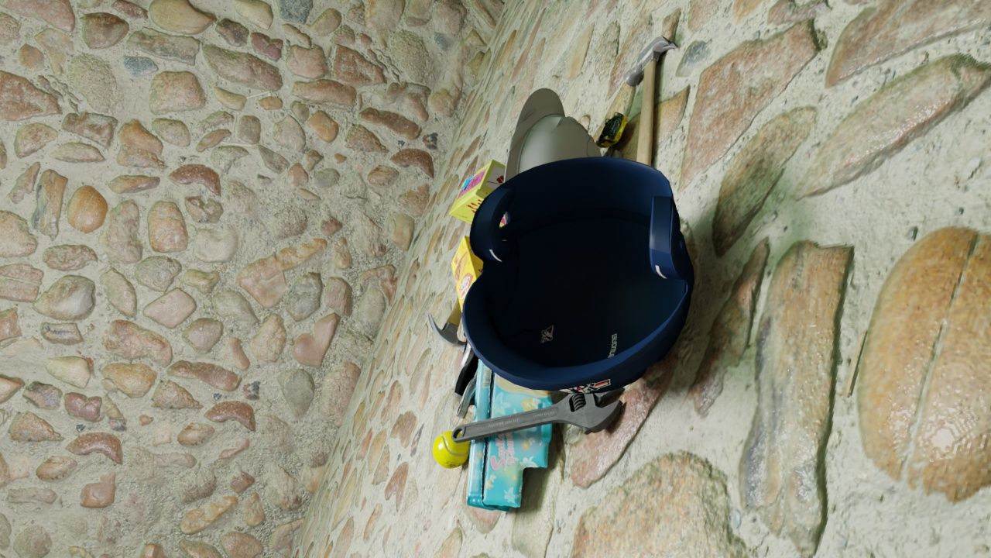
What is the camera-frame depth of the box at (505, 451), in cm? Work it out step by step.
Opposite edges: (482, 362), (471, 506)
Actual size across the view: about 20.2 cm
Size in pixels = sqrt((482 - 471)^2 + (506 - 362)^2) = 144 px
Focal length: about 710 px
Depth = focal length * actual size / size in pixels = 710 * 20.2 / 144 = 99.6 cm
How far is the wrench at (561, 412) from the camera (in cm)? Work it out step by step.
Opposite edges: (457, 426), (619, 415)
Actual size across the view: about 20.5 cm
Size in pixels = sqrt((619 - 457)^2 + (426 - 415)^2) = 162 px
Depth = focal length * actual size / size in pixels = 710 * 20.5 / 162 = 89.8 cm
